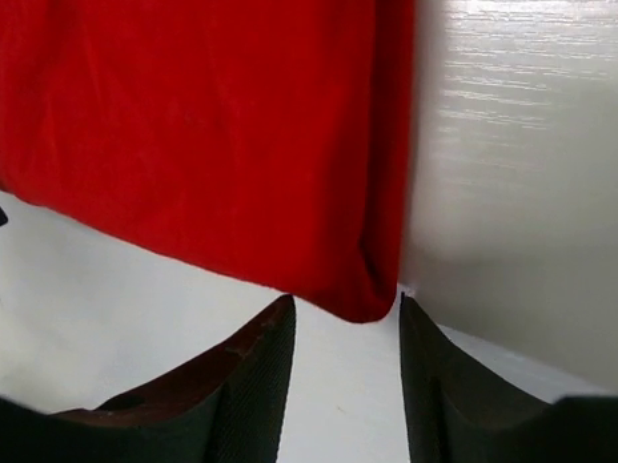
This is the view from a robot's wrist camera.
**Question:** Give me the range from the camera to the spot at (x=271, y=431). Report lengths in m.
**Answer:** about 0.111 m

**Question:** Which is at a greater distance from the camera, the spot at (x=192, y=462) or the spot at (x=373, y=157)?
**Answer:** the spot at (x=373, y=157)

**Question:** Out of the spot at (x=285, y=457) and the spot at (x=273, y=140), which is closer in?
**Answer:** the spot at (x=273, y=140)

